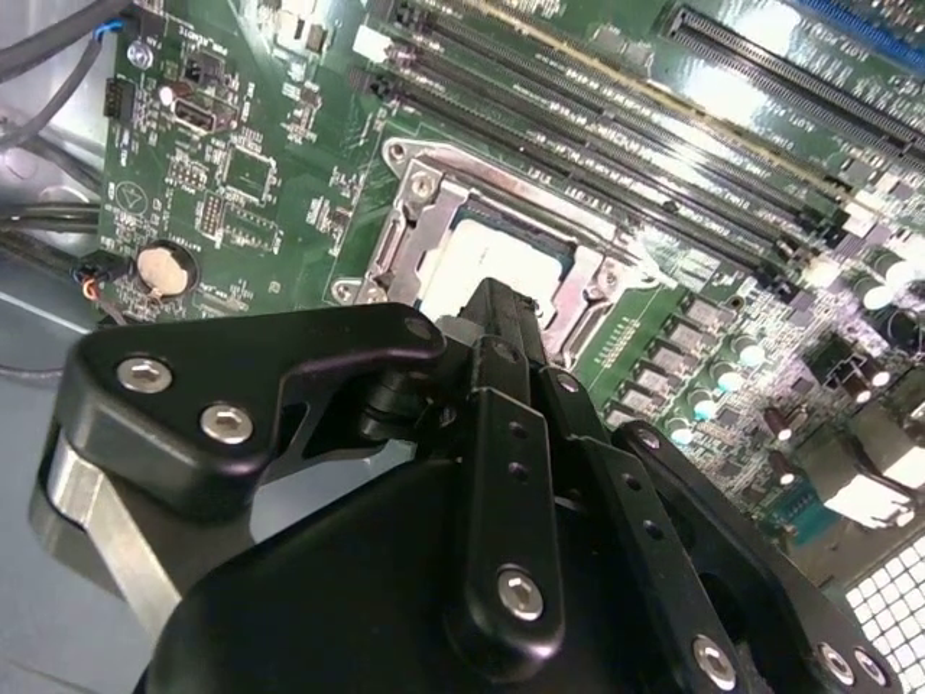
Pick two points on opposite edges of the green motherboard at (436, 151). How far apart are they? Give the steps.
Real size ~ 27.8 cm
Edge pixels: (120, 46), (912, 309)
Size in the image = sqrt((912 - 120)**2 + (309 - 46)**2) = 835 px
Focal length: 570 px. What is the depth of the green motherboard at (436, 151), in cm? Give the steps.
Distance from the camera = focal length * real size / size in the image = 570 * 27.8 / 835 = 19.0 cm
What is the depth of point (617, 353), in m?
0.215
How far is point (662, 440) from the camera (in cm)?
12.3
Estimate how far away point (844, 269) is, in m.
0.188
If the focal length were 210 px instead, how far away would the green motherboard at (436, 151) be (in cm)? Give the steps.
Distance from the camera = focal length * real size / size in the image = 210 * 27.8 / 835 = 7.0 cm
